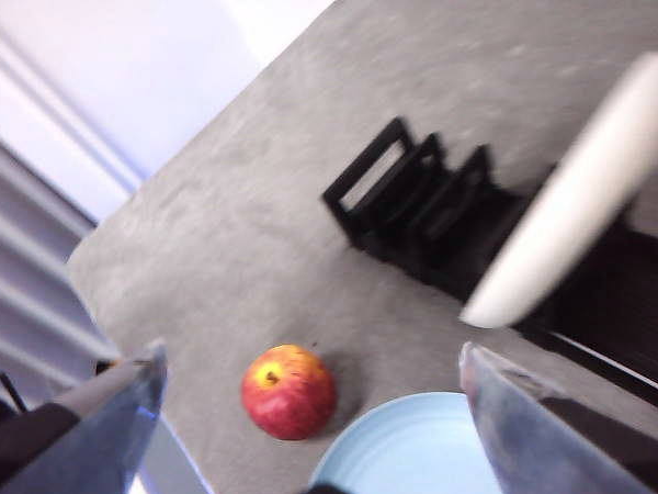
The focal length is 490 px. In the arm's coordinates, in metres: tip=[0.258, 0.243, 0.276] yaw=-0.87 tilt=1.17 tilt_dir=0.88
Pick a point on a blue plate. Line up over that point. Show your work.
Blue plate: pixel (418, 467)
Going straight down, the gripper lands: below the image
Offset right in the image ≈ -0.024 m
Offset up in the image ≈ 0.067 m
Image right, in the arm's axes = (cos(yaw), sin(yaw)) = (cos(-0.87), sin(-0.87)) = (0.645, -0.764)
Image up, in the arm's axes = (-sin(yaw), cos(yaw)) = (0.764, 0.645)
Move = offset right × image right + offset up × image up = -0.024 × (0.645, -0.764) + 0.067 × (0.764, 0.645) = (0.036, 0.062) m
Target = tip + move = (0.258, 0.243) + (0.036, 0.062) = (0.294, 0.305) m
Length of the move = √(0.036² + 0.062²) = 0.072 m
Lined up already (within 0.02 m)? 0.072 ≥ 0.02, so no
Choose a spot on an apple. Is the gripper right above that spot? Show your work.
Apple: pixel (288, 391)
Going straight down, the gripper lands: below the image
Offset right in the image ≈ -0.104 m
Offset up in the image ≈ 0.115 m
Image right, in the arm's axes = (cos(yaw), sin(yaw)) = (cos(-0.87), sin(-0.87)) = (0.645, -0.764)
Image up, in the arm's axes = (-sin(yaw), cos(yaw)) = (0.764, 0.645)
Move = offset right × image right + offset up × image up = -0.104 × (0.645, -0.764) + 0.115 × (0.764, 0.645) = (0.021, 0.154) m
Target = tip + move = (0.258, 0.243) + (0.021, 0.154) = (0.279, 0.397) m
Length of the move = √(0.021² + 0.154²) = 0.155 m
Lined up (within 0.02 m)? 0.155 ≥ 0.02, so no
